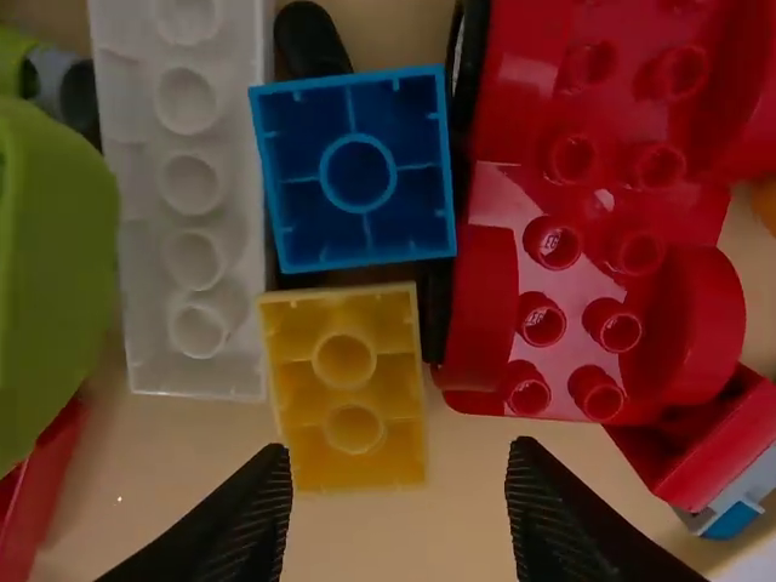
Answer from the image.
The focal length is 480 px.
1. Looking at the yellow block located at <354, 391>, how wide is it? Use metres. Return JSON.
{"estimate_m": 0.032}
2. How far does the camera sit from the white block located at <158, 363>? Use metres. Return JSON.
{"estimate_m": 0.111}
